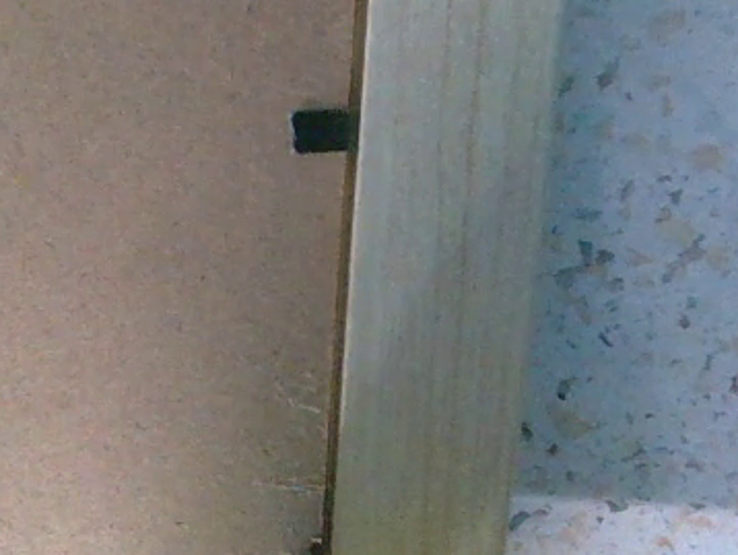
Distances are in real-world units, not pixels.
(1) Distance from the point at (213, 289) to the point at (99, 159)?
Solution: 22mm.
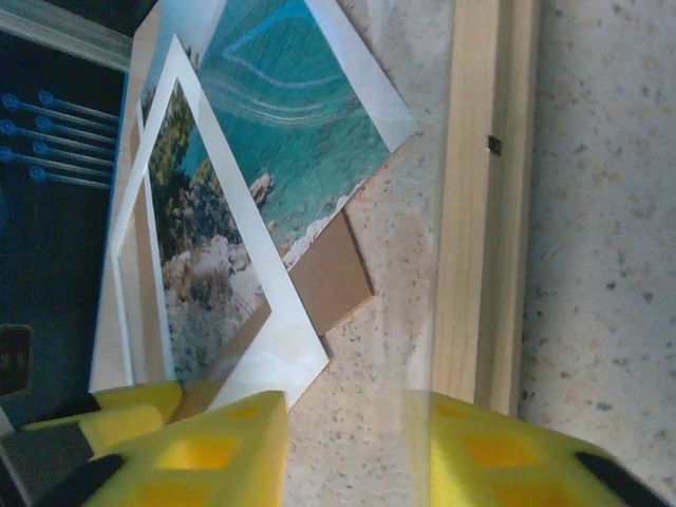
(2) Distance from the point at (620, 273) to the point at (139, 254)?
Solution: 447mm.
